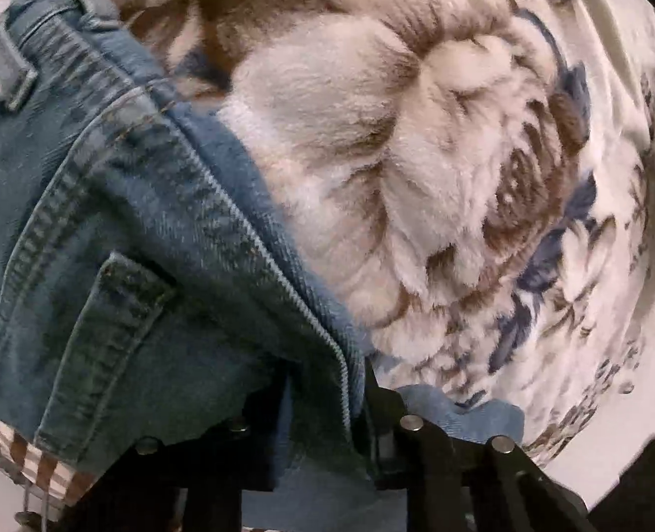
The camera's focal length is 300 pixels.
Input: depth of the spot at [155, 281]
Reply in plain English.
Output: Along the camera's viewing axis, the spot at [155, 281] is 8.9 centimeters out.
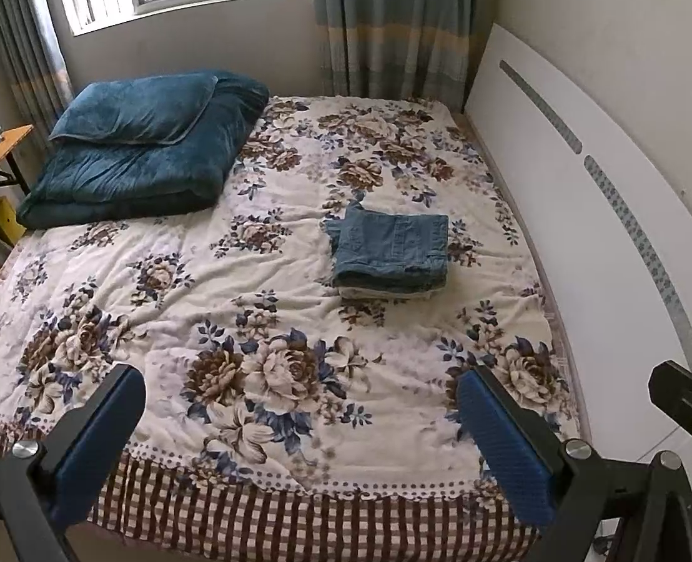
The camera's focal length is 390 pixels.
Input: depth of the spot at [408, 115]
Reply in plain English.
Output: Along the camera's viewing axis, the spot at [408, 115] is 150.2 centimeters out.
